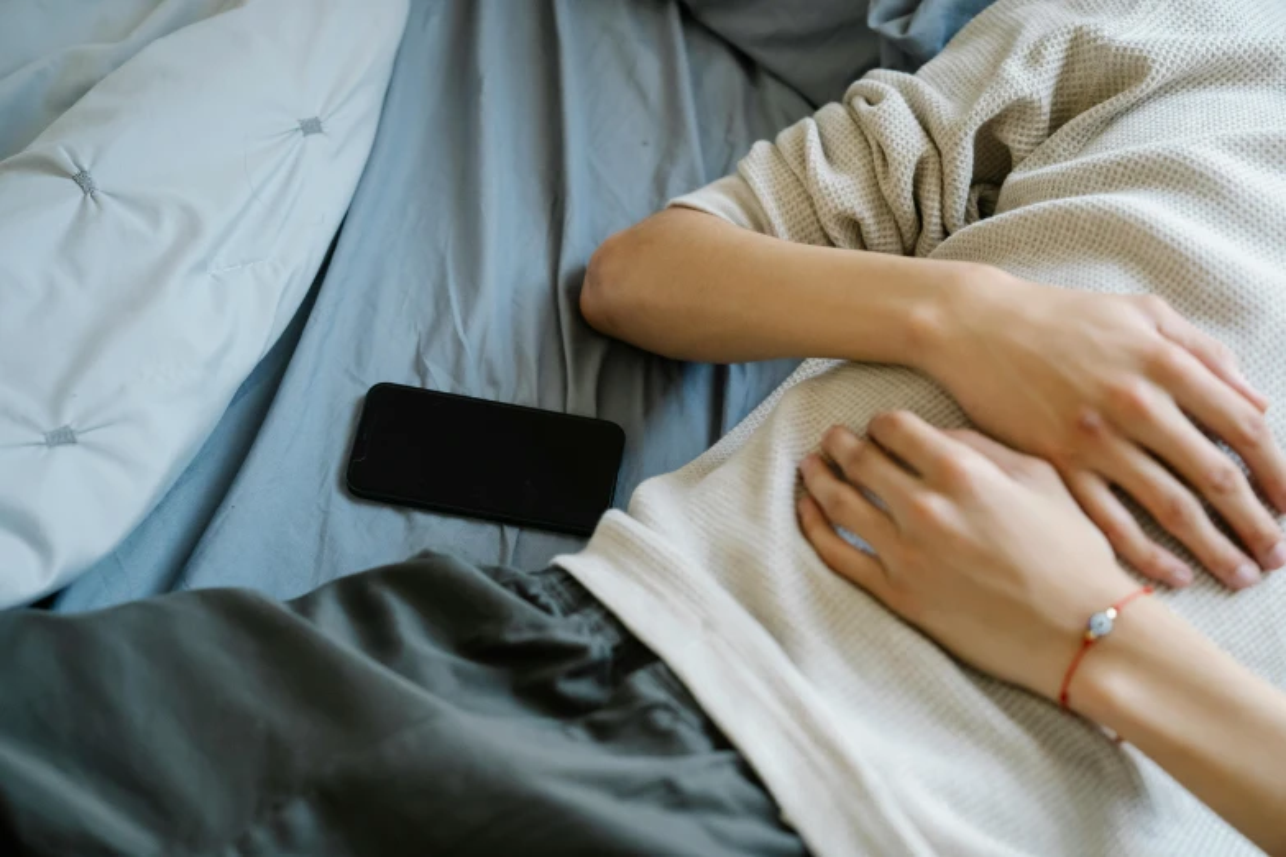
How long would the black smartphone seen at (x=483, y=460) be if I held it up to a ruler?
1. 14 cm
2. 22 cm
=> 1
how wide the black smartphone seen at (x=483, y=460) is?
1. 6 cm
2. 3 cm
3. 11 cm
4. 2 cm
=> 1
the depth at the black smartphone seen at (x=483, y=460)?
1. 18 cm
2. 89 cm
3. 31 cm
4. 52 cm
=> 2
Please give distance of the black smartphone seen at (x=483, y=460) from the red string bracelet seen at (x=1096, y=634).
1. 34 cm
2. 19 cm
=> 1
